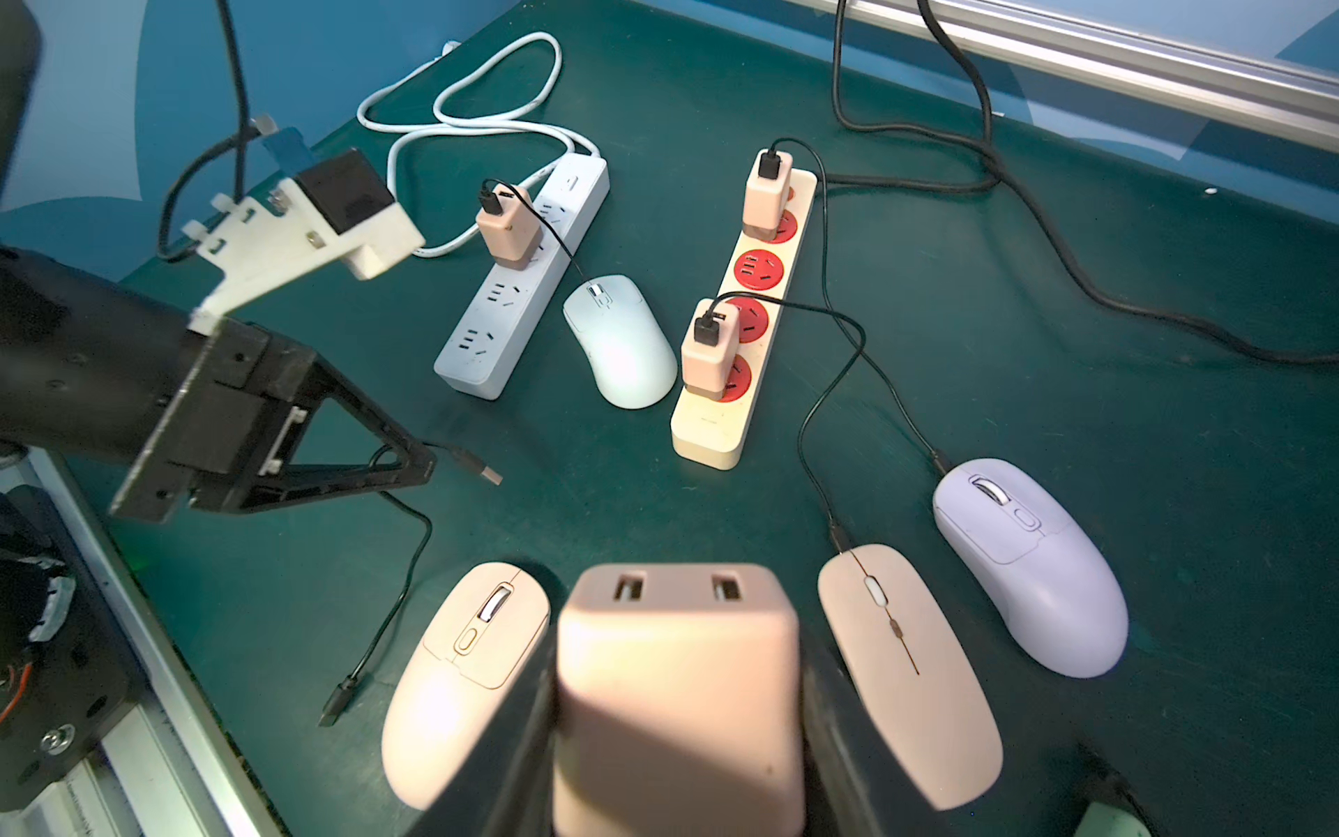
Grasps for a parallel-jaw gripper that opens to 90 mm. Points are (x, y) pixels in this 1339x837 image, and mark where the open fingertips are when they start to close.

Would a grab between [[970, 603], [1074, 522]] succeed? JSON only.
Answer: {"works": true}

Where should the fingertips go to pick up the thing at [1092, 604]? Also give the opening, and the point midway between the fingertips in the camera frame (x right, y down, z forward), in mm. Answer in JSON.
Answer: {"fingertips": [[918, 532], [1048, 488]], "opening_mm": 88, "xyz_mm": [194, 64, 287]}

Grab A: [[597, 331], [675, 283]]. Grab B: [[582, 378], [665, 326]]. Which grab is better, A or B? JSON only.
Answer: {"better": "B", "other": "finger_hits_object"}

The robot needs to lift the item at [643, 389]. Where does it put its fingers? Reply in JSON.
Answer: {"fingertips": [[574, 367], [666, 324]]}

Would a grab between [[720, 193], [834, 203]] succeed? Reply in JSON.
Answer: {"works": false, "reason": "off_balance"}

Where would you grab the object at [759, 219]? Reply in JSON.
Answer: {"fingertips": [[699, 296], [805, 312]]}

